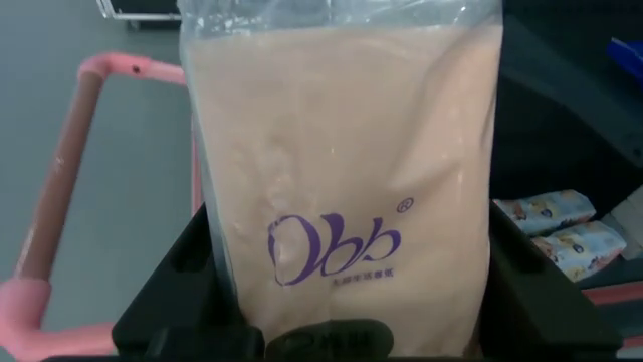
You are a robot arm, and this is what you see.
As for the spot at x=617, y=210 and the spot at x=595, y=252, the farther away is the spot at x=617, y=210.
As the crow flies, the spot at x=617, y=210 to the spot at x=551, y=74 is 49.7cm.
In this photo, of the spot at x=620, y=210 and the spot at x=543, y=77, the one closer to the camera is the spot at x=543, y=77.
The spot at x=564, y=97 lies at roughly 43.6cm from the camera.
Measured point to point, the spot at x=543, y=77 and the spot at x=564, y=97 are 4.2cm apart.
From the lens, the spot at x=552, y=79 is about 44.7cm away.
